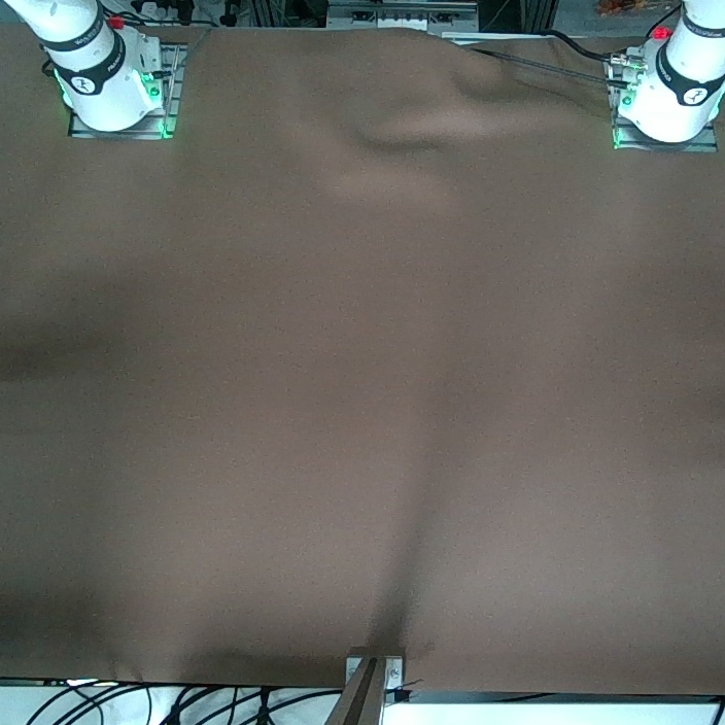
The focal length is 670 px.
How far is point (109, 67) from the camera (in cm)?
114.4
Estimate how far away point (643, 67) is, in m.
1.23
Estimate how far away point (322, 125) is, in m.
1.25
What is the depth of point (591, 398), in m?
1.09
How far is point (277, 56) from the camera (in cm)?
131.0
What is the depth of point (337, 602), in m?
0.99
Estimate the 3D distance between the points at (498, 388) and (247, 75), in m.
0.78
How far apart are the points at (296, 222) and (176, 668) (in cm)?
74.3
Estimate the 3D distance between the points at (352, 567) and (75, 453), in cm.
47.4
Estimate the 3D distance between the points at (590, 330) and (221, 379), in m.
0.62
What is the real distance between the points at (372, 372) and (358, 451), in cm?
13.4
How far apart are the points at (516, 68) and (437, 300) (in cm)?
51.1
